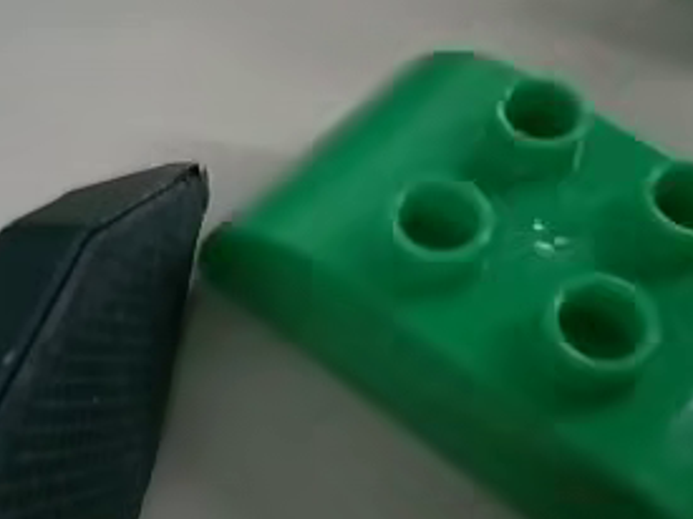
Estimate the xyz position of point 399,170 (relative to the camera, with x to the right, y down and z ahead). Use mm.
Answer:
(5, -9, 97)

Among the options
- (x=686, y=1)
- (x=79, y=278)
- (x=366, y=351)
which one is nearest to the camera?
(x=79, y=278)

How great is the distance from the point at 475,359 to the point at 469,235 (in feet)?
0.039

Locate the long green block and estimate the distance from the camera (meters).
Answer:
[550, 296], 0.089 meters

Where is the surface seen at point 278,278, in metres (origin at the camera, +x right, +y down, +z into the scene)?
(-0.006, 0.002, 0.098)

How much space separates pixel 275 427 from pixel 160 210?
0.024 meters

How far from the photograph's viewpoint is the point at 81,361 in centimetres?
7.4

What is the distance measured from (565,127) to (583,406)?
0.101ft

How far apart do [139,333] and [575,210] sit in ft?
0.135

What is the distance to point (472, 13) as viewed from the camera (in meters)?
0.134

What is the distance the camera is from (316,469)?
3.87 inches

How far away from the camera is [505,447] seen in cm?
8.9

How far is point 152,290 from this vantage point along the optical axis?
93 millimetres

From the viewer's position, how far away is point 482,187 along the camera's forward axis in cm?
9.5

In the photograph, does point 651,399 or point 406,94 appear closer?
point 651,399

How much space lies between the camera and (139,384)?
9.0 centimetres

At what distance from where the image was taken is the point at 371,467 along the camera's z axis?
98 millimetres
